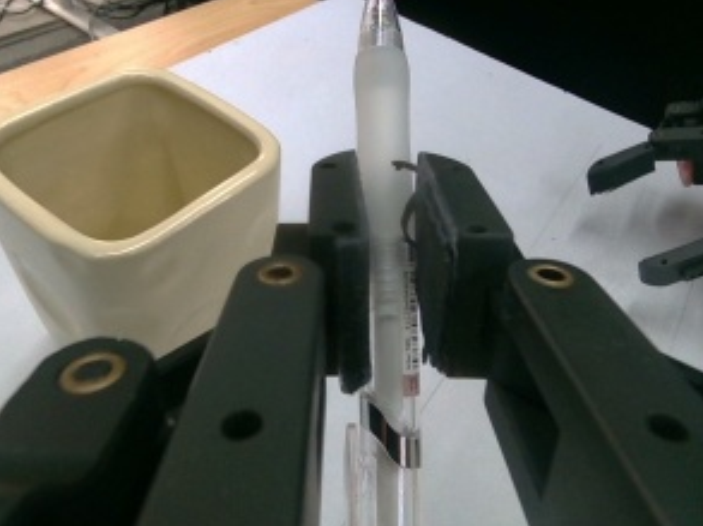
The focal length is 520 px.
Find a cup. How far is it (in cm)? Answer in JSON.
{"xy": [123, 176], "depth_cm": 21.7}
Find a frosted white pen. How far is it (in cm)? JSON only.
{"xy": [382, 498], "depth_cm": 9.4}
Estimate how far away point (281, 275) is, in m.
0.081
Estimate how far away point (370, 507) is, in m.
0.094
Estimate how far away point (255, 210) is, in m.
0.182
